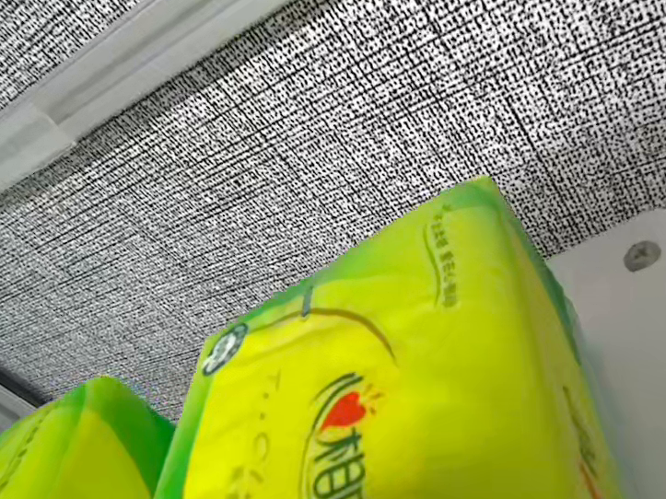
The bright green-and-yellow soft tissue pack at (375, 443) — depth in millimeters? Tell me briefly. Answer: Maybe 103 millimetres.
The spot at pixel (22, 5) — depth in millimeters? Answer in a sentence. Answer: It's 416 millimetres away.
The spot at pixel (415, 268) nearer to the lens than the spot at pixel (150, 245)? Answer yes or no. Answer: yes
